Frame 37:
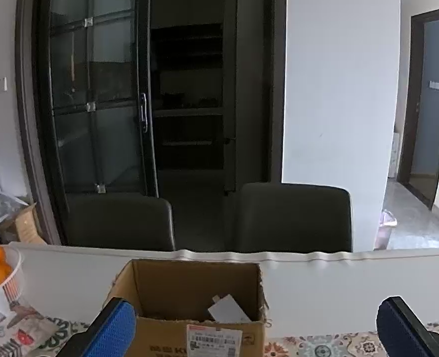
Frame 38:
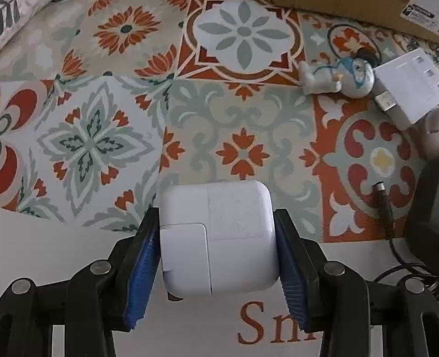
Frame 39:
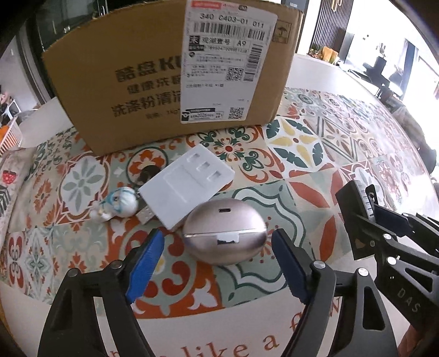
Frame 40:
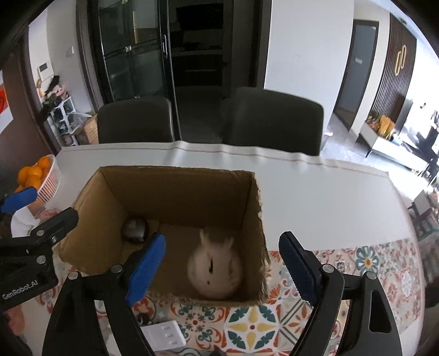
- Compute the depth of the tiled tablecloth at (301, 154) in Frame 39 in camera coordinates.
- 0.19 m
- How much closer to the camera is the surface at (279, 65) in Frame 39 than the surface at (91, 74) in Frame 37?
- 1.50 m
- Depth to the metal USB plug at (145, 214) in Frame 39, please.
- 0.13 m
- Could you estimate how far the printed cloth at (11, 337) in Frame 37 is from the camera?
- 0.43 m
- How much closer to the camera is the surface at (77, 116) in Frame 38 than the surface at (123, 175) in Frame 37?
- 1.65 m
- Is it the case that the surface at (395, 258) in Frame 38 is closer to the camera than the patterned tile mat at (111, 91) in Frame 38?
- yes
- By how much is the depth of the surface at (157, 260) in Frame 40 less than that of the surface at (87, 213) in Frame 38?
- 0.06 m
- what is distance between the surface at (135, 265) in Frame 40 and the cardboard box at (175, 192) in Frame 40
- 0.16 m
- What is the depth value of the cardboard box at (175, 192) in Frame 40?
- 0.23 m
